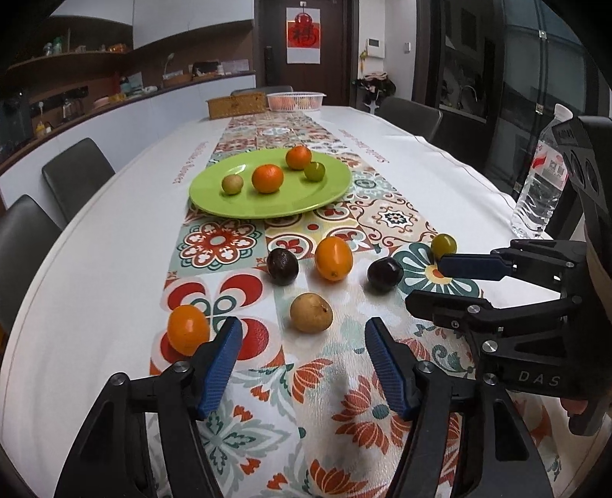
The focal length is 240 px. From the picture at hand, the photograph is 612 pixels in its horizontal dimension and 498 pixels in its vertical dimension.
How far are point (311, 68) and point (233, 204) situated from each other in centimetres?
238.3

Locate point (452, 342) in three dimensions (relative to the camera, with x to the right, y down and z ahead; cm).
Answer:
(11.3, 6.2, 14.4)

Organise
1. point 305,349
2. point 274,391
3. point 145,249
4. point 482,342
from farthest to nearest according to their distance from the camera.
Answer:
1. point 145,249
2. point 305,349
3. point 274,391
4. point 482,342

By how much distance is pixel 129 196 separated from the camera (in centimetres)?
33.1

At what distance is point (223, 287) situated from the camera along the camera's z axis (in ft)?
0.612

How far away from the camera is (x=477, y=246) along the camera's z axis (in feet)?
0.742

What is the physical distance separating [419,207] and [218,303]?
0.267 meters

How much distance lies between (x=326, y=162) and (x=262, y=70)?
7.025 feet

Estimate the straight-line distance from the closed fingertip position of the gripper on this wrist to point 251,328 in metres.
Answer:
0.049

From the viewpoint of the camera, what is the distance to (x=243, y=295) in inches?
7.12

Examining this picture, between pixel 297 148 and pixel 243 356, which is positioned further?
pixel 297 148

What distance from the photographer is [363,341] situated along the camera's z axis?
0.497ft

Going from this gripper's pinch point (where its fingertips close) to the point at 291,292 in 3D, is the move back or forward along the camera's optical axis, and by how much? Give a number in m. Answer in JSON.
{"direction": "forward", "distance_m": 0.053}

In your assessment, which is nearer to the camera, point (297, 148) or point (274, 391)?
point (274, 391)

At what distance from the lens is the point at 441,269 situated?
0.521 feet

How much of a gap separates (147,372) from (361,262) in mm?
198

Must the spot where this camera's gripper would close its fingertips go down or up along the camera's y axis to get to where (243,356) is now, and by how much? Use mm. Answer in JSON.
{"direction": "down", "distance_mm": 29}

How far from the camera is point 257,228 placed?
0.244 metres

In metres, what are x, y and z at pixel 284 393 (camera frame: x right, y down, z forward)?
(-0.011, 0.081, 0.126)

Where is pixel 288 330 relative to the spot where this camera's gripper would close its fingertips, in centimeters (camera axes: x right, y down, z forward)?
(-1.0, 1.4, 2.8)

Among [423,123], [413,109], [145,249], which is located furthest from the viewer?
[413,109]

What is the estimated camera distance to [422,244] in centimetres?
22.5

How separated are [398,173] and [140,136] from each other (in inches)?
67.98

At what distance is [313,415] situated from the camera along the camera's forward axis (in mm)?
116

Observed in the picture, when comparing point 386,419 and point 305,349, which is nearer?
point 386,419

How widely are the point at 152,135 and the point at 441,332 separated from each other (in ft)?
6.779

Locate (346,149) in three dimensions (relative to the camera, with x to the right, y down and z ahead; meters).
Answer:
(0.091, -0.231, 0.447)
